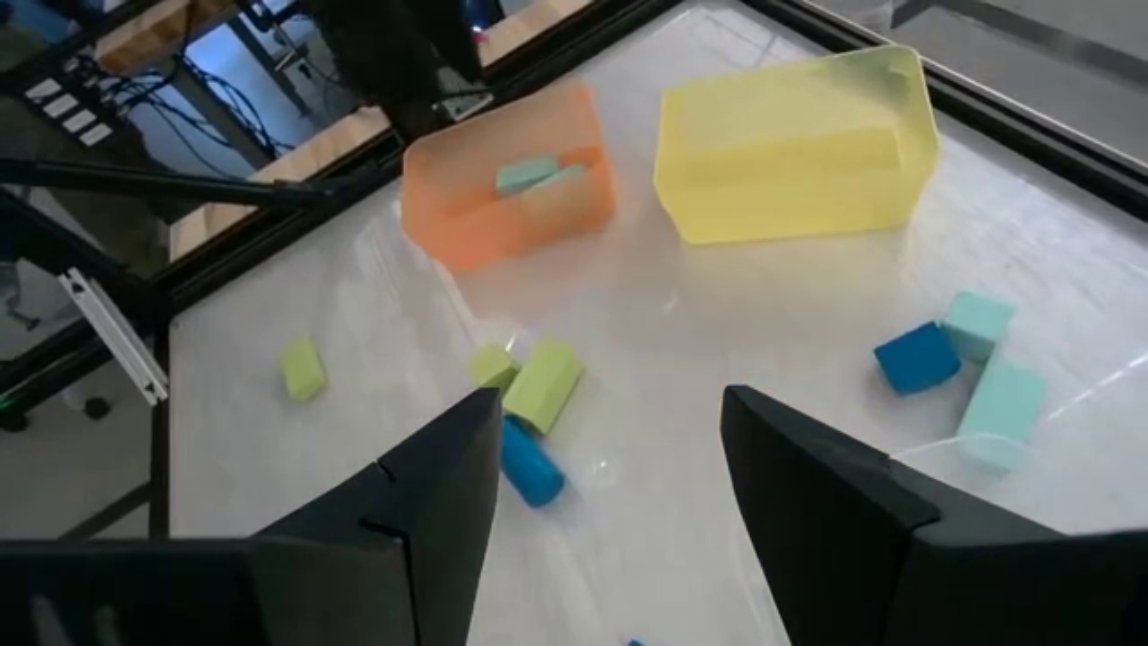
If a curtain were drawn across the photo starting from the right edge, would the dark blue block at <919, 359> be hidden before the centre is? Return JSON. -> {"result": "yes"}
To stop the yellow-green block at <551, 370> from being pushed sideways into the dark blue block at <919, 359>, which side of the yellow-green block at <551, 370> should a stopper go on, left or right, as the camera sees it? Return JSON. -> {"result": "right"}
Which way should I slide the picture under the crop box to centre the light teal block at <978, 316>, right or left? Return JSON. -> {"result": "left"}
